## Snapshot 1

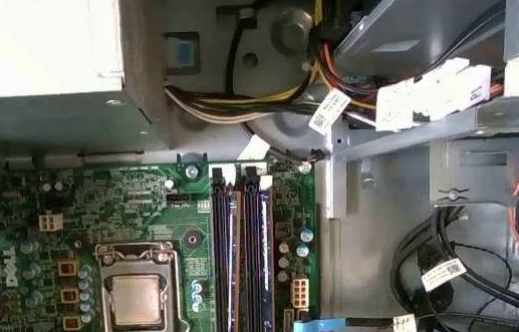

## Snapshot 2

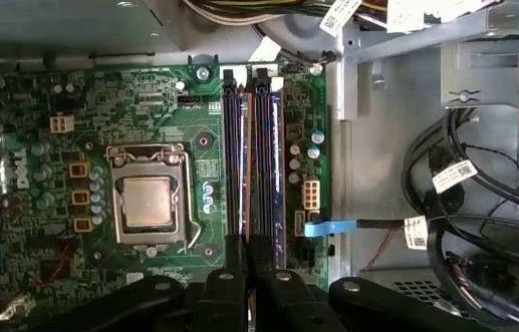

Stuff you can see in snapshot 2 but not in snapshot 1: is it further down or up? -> Down
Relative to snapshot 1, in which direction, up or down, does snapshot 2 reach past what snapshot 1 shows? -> Down
